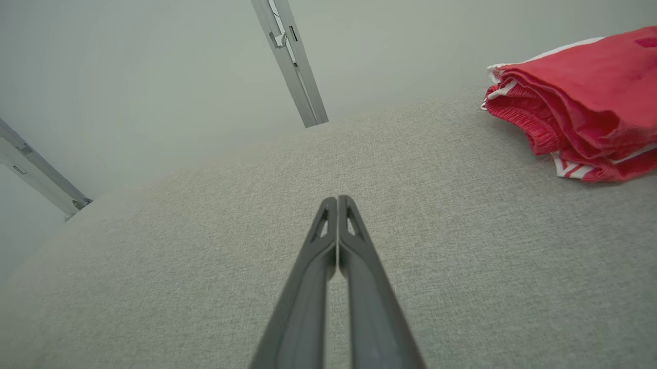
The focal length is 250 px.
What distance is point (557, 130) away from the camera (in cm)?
20.0

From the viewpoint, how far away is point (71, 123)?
808 mm

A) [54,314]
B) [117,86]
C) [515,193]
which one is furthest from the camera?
[117,86]

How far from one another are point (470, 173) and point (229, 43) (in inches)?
25.77

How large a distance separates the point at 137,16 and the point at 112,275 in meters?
0.65

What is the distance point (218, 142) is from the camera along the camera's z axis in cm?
82.0

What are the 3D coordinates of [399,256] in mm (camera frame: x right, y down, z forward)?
(55, 56, 194)

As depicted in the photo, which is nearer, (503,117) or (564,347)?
(564,347)

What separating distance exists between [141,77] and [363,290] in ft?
2.93

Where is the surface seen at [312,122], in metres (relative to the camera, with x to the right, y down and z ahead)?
(-0.046, -0.181, 0.762)

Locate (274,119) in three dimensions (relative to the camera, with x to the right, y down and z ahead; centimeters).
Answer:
(-15.9, -19.0, 76.1)

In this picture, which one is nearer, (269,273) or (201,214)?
(269,273)

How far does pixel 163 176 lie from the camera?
1.600 feet

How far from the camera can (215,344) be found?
18.9cm

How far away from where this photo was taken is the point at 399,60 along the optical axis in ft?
2.10

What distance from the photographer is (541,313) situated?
0.469ft

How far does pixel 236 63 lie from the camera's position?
666 mm

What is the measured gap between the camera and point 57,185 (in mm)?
929

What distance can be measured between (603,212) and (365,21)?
592 mm

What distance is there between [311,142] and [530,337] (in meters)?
0.32

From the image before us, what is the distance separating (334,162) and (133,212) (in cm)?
33.6

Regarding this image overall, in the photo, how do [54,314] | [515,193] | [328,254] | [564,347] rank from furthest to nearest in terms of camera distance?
[54,314]
[515,193]
[564,347]
[328,254]
